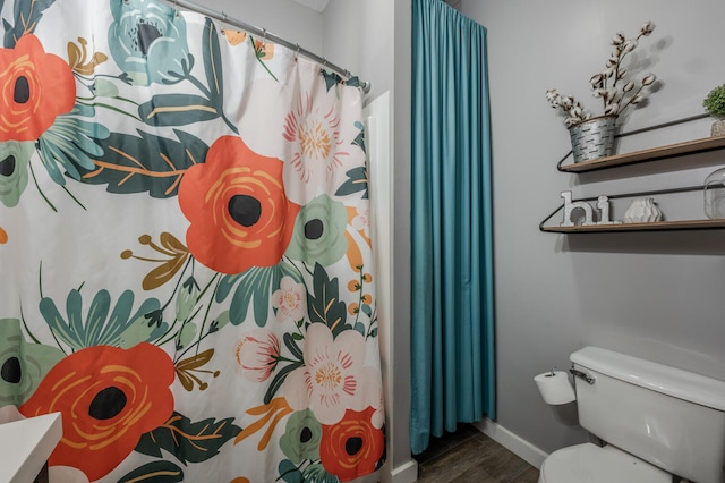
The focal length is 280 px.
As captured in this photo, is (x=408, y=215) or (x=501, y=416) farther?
(x=501, y=416)

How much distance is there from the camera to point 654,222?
95 cm

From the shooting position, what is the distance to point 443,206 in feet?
4.67

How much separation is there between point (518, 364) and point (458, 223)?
796 millimetres

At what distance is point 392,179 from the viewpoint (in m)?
1.25

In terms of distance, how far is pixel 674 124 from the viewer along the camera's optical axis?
1.00m

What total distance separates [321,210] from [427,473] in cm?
135

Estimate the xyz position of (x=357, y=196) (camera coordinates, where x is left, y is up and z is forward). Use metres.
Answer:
(0.02, 0.20, 1.24)

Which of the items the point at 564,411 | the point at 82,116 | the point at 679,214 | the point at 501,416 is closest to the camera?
the point at 82,116

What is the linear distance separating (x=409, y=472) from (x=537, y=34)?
2164 millimetres

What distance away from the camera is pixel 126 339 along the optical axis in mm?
860

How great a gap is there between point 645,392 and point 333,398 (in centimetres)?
111

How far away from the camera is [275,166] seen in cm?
108

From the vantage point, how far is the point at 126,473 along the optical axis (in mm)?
849

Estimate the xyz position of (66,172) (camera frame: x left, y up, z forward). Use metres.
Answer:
(0.84, 0.19, 0.80)

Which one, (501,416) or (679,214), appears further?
(501,416)

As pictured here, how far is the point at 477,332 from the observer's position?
1.49 meters

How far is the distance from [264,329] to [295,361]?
188mm

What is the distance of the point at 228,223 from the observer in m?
1.00

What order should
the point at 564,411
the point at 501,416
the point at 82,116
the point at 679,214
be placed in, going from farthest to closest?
1. the point at 501,416
2. the point at 564,411
3. the point at 679,214
4. the point at 82,116

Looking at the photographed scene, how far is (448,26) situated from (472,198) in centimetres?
89

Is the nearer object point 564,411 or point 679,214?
point 679,214

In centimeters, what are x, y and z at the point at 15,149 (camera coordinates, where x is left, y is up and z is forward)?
(93, 25, 76)
